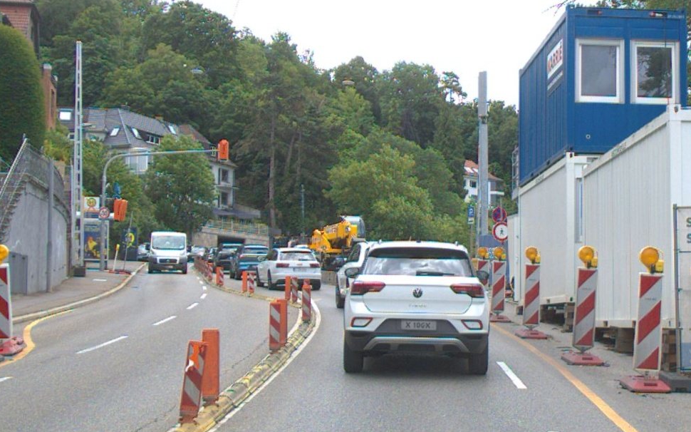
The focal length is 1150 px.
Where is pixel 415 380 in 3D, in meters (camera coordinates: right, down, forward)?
(0.82, 1.81, 13.27)

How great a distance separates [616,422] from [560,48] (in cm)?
1436

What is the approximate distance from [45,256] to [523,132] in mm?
16293

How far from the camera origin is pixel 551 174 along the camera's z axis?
2406 cm

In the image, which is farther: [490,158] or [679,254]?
[490,158]

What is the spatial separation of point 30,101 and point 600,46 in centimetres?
2273

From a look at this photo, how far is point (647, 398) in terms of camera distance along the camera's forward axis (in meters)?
12.3

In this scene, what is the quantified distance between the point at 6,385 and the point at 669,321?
7600 millimetres

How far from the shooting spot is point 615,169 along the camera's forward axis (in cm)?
1822

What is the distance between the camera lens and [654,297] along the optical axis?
12644 mm

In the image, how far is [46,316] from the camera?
27.0 meters

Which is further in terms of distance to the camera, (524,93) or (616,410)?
(524,93)

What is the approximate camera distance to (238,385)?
468 inches

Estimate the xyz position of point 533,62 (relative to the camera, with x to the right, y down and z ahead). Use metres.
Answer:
(4.39, -3.42, 26.64)

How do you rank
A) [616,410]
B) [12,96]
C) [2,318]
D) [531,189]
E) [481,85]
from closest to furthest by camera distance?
[616,410] < [2,318] < [531,189] < [12,96] < [481,85]

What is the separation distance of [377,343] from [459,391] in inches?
49.8

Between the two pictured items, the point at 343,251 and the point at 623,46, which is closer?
the point at 623,46

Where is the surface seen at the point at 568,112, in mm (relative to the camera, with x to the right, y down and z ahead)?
(4385, -1932, 22409)

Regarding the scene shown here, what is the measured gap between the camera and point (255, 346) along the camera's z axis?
17.8 metres

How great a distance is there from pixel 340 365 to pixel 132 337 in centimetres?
633

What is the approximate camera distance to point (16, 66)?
1540 inches

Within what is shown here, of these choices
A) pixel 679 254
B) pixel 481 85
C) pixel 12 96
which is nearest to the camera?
pixel 679 254

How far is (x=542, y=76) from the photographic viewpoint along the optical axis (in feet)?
83.8
